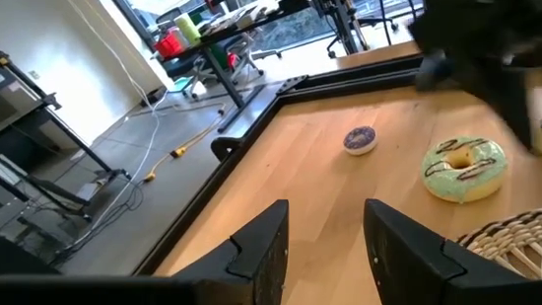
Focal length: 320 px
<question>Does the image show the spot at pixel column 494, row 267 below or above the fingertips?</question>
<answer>below</answer>
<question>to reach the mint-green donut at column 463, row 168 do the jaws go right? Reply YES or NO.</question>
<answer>YES</answer>
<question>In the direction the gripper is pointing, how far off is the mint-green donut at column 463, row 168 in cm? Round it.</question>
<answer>roughly 22 cm</answer>
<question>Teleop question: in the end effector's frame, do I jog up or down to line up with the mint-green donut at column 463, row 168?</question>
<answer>down</answer>
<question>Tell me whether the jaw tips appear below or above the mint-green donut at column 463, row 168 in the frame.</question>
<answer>below</answer>
